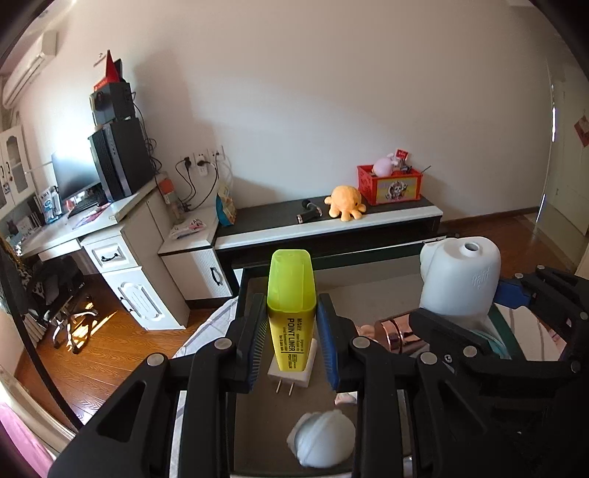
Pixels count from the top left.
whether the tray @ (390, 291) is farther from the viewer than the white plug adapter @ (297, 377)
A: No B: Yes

B: Yes

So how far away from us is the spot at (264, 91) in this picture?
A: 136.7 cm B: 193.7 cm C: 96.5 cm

C: 96.5 cm

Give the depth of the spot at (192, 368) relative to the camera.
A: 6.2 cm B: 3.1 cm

A: 6.2 cm

